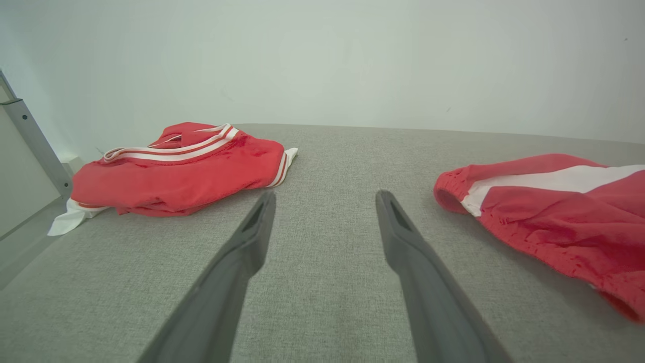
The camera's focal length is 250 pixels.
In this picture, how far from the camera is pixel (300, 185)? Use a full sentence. Looking through the camera, pixel (300, 185) is about 302 millimeters away.
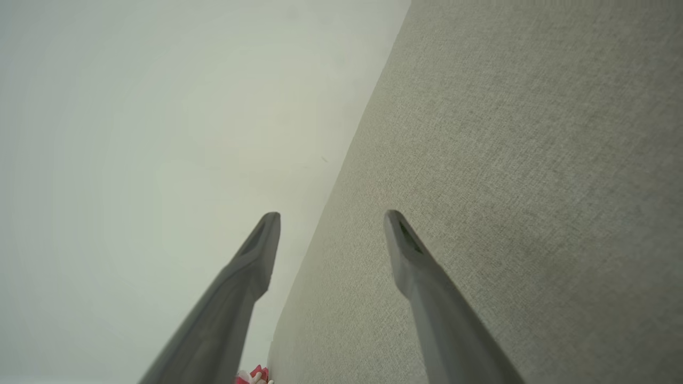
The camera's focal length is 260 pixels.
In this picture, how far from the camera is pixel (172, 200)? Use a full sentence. Looking through the camera, pixel (172, 200) is about 631 millimeters away.
